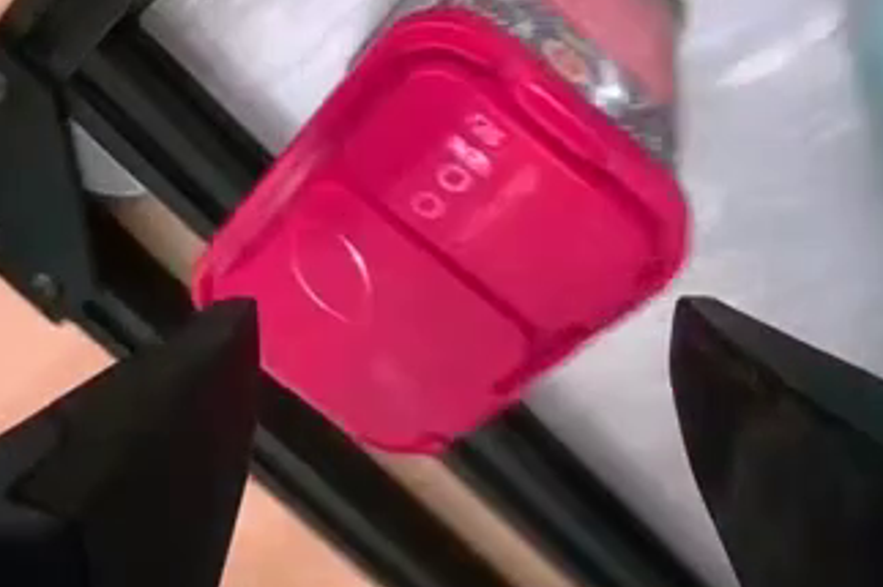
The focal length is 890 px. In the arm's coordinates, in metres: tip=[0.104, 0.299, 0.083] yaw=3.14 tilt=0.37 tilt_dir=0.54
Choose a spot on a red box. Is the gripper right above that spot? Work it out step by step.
Red box: pixel (455, 222)
Spot straight below the gripper: (481, 326)
Gap right in the picture ≈ -0.004 m
Gap up in the picture ≈ 0.014 m
Picture right, in the arm's axes = (cos(yaw), sin(yaw)) = (cos(3.14), sin(3.14)) = (-1.000, 0.002)
Picture up, in the arm's axes = (-sin(yaw), cos(yaw)) = (-0.002, -1.000)
Move = gap right × picture right + gap up × picture up = -0.004 × (-1.000, 0.002) + 0.014 × (-0.002, -1.000) = (0.004, -0.014) m
Goal = tip + move = (0.104, 0.299) + (0.004, -0.014) = (0.108, 0.285) m
Distance to move = √(0.004² + (-0.014)²) = 0.015 m
Lined up (within 0.02 m)? 0.015 < 0.02, so yes
